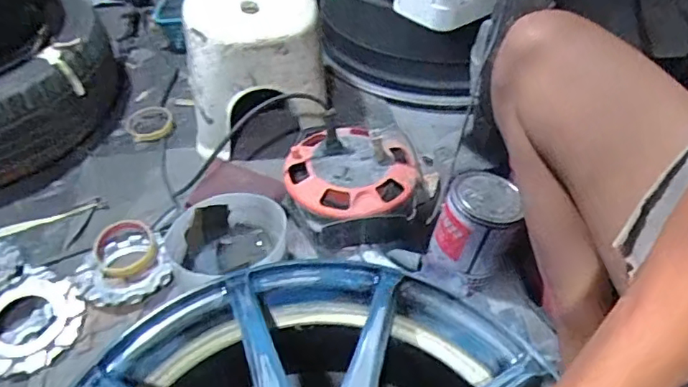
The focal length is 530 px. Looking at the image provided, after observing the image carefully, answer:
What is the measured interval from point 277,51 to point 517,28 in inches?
16.18

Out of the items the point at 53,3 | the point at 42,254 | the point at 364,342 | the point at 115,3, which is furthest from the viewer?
the point at 115,3

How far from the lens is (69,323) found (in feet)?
2.251

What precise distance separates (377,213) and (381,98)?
372mm

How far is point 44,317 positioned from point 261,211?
311mm

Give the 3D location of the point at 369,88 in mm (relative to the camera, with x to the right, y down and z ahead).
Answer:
(51, -210, 1064)

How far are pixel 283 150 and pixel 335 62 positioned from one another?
9.72 inches

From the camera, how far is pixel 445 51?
988 millimetres

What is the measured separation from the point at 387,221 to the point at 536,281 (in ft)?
0.770

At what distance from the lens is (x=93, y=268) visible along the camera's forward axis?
0.751 m

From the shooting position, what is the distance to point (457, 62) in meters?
1.000

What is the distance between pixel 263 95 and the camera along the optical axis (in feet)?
2.796

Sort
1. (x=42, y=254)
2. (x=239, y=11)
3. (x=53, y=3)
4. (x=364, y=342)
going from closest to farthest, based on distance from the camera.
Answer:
(x=364, y=342)
(x=42, y=254)
(x=239, y=11)
(x=53, y=3)

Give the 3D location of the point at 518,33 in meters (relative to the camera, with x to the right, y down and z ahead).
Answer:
(0.161, -0.148, 0.492)

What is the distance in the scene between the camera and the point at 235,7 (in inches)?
33.78

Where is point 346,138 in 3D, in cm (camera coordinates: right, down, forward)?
(0.4, -8.7, 83.7)

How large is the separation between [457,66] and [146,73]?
61.6 centimetres

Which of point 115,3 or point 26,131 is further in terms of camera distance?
point 115,3

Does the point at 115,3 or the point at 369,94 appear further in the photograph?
the point at 115,3

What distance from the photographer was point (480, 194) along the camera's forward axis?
0.721 metres

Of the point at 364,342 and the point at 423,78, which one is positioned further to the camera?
the point at 423,78

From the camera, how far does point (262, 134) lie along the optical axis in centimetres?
94.2

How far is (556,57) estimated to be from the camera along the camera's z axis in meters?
0.479
